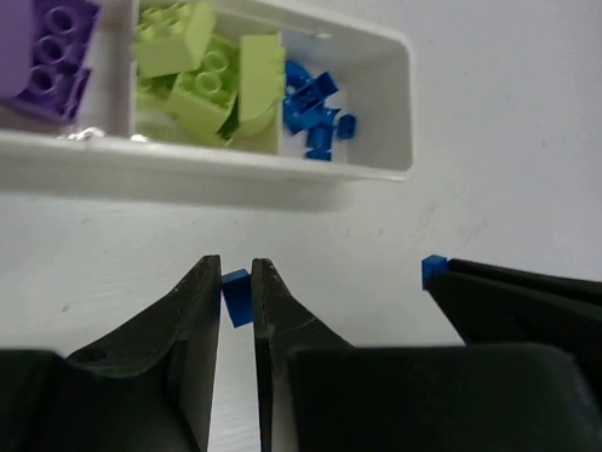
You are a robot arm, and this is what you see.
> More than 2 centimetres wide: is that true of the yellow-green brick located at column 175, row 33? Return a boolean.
True
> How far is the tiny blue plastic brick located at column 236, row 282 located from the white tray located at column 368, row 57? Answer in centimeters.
23.1 centimetres
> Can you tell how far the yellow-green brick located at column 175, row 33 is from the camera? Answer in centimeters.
23.0 centimetres from the camera.
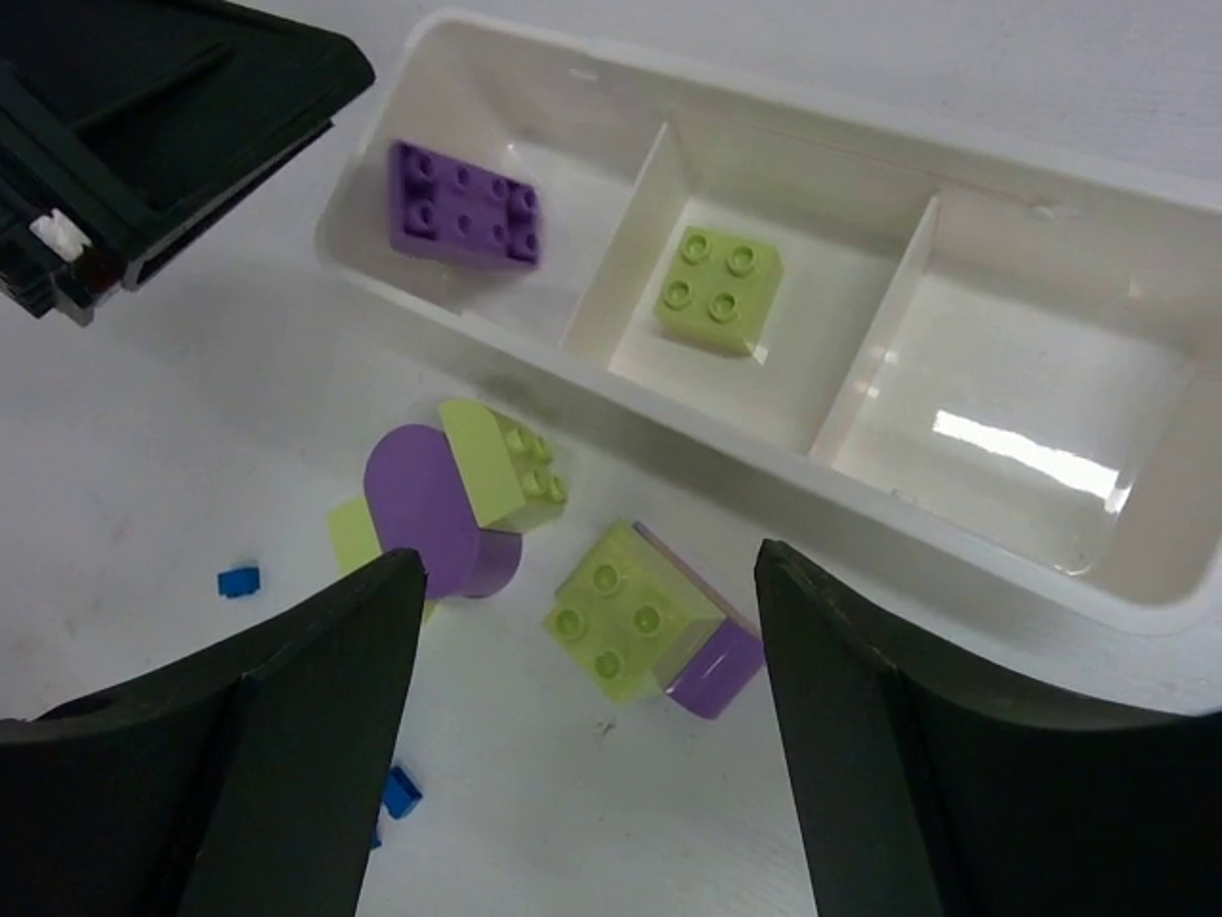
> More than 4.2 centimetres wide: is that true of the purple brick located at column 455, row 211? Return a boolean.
False
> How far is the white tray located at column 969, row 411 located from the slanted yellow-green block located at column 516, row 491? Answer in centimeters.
14.3 centimetres
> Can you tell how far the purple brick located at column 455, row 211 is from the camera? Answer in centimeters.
24.8 centimetres from the camera.
